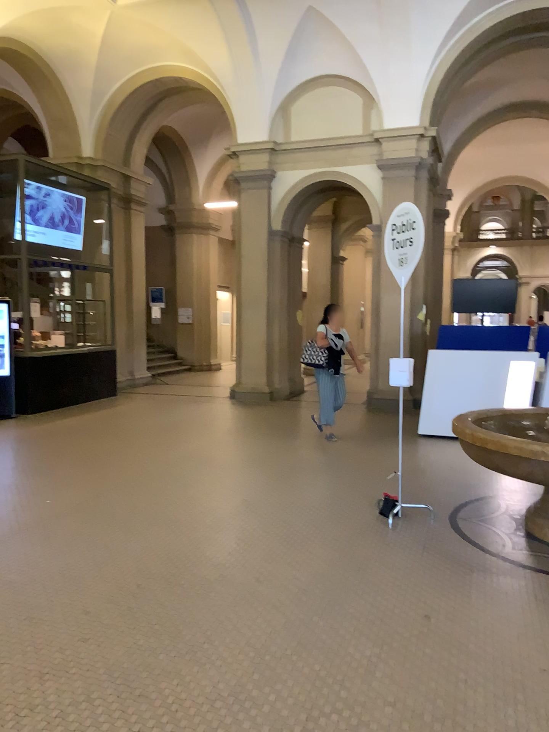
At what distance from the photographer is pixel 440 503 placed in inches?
191

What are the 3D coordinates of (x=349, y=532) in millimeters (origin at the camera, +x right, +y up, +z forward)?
(542, -1248, 4363)

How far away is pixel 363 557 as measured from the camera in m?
3.92

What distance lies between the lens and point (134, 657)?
279cm

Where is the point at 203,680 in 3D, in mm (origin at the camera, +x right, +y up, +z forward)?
(-304, -1396, 2631)

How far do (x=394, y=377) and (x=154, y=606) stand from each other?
2.39m

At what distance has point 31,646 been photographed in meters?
2.88

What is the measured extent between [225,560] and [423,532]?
4.75 feet

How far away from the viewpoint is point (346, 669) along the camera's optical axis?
273 cm

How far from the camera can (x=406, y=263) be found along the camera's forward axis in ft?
15.2

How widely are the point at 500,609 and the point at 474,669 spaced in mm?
637

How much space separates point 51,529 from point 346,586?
85.6 inches

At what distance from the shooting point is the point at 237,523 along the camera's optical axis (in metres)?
4.53

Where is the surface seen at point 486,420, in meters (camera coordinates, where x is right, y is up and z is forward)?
(1.53, -0.45, 4.37)

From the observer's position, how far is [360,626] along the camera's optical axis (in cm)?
309

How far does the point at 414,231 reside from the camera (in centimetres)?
460

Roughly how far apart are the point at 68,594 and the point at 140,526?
3.54 feet
